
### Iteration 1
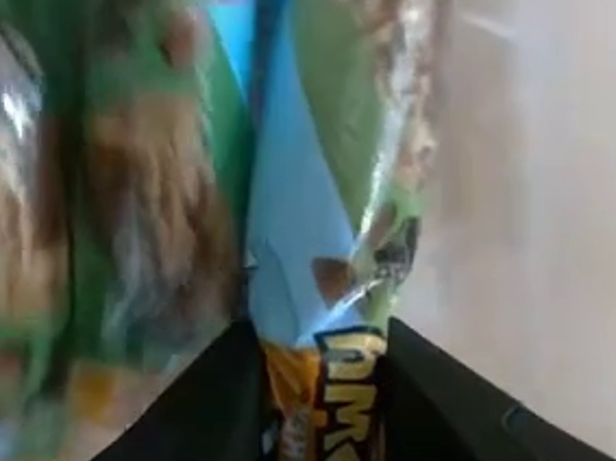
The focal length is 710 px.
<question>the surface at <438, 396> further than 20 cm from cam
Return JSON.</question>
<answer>{"result": false}</answer>
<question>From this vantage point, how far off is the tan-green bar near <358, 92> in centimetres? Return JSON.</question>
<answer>{"result_cm": 9.0}</answer>
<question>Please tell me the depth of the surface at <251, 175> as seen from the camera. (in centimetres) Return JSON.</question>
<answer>{"result_cm": 9.7}</answer>

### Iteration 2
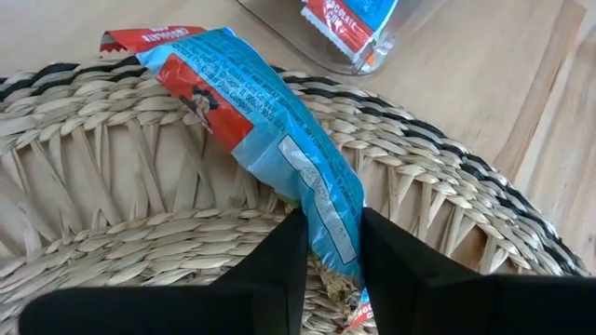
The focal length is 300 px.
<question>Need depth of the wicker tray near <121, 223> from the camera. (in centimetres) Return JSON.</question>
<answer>{"result_cm": 10.5}</answer>
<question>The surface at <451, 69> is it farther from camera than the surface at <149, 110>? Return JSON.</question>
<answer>{"result": true}</answer>
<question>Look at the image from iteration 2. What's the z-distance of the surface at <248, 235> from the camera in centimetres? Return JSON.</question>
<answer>{"result_cm": 11.2}</answer>
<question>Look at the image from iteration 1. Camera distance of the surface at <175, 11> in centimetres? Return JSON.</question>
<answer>{"result_cm": 9.0}</answer>
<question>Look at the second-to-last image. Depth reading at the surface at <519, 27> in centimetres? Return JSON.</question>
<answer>{"result_cm": 13.2}</answer>
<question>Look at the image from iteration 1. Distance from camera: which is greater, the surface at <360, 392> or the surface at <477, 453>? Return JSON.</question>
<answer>{"result": "surface at <360, 392>"}</answer>
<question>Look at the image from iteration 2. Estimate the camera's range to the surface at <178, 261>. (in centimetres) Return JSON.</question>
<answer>{"result_cm": 10.5}</answer>
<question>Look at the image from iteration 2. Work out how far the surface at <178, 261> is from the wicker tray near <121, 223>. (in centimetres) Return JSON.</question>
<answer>{"result_cm": 2.4}</answer>
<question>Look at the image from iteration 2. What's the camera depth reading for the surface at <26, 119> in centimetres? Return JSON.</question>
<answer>{"result_cm": 10.8}</answer>
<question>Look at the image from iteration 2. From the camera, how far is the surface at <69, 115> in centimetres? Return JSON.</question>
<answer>{"result_cm": 11.1}</answer>
